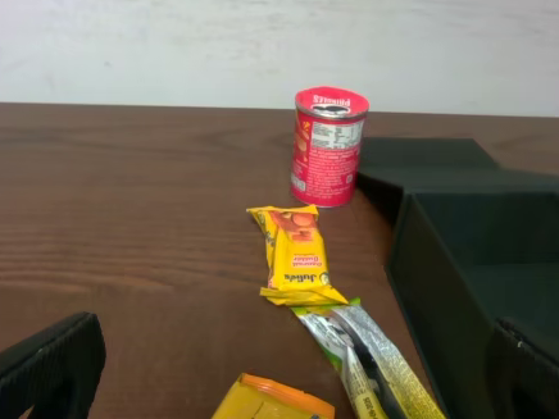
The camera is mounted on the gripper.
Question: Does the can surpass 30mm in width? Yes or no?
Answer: Yes.

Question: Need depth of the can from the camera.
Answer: 385mm.

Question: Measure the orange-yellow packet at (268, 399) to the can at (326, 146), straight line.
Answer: 225mm.

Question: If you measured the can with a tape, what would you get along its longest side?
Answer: 118mm.

